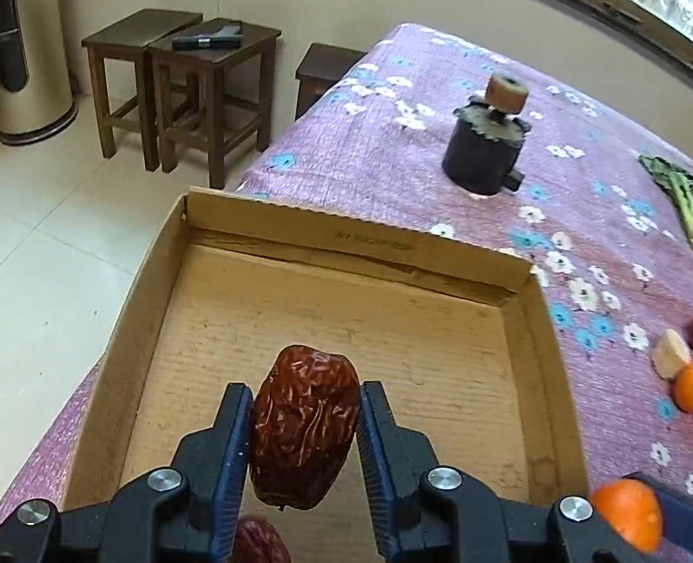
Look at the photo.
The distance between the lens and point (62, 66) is 136 centimeters.
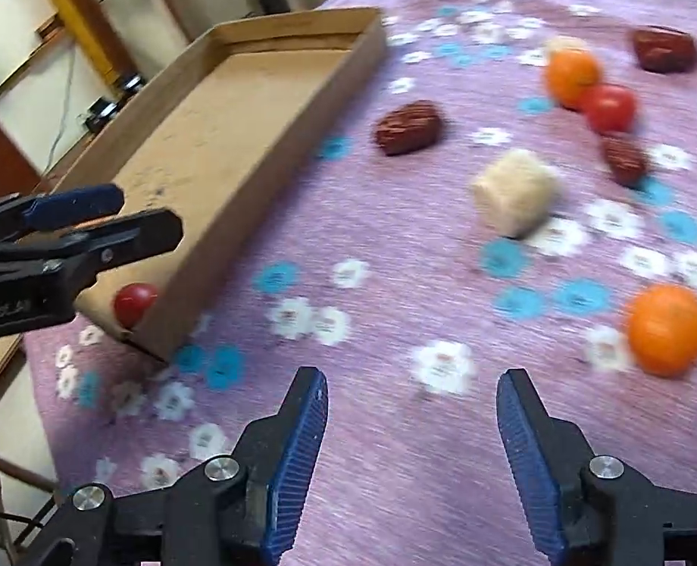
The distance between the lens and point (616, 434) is 14 centimeters.
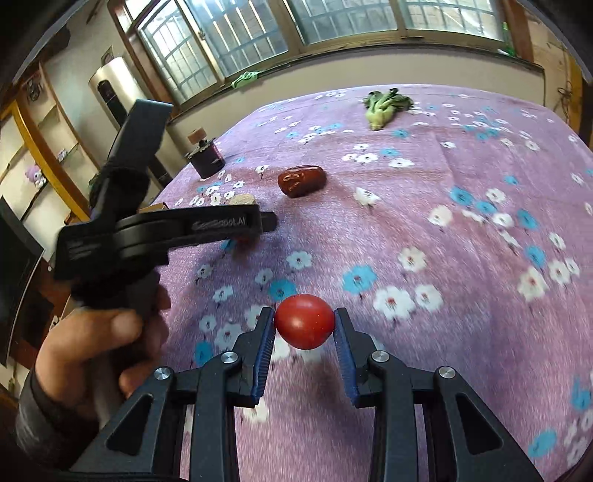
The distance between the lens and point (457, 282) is 12 centimeters.
